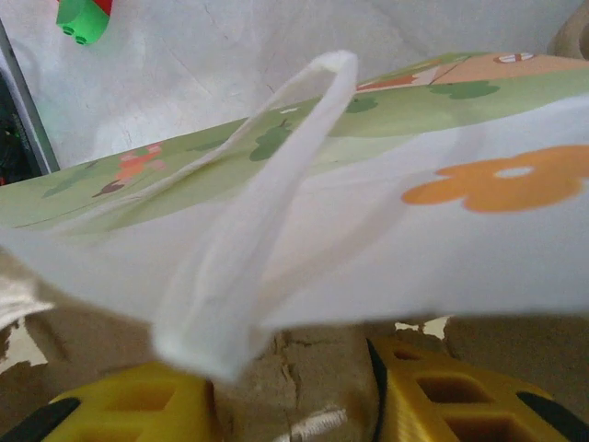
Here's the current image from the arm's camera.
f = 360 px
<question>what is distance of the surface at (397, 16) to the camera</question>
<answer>Estimated at 12.5 in.</answer>
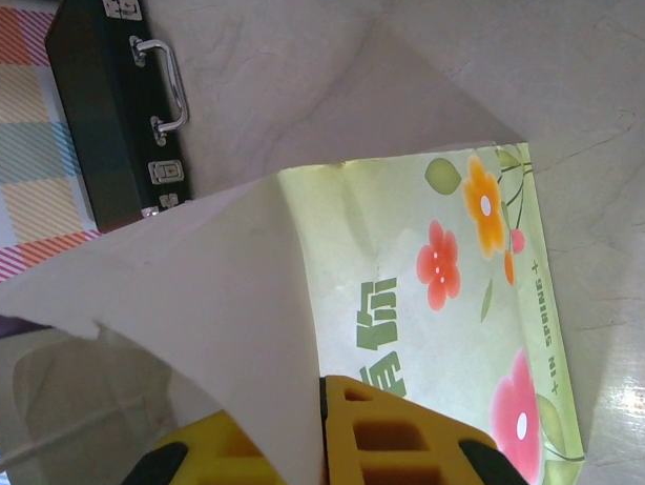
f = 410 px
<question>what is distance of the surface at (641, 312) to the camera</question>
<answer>Estimated at 9.1 in.</answer>
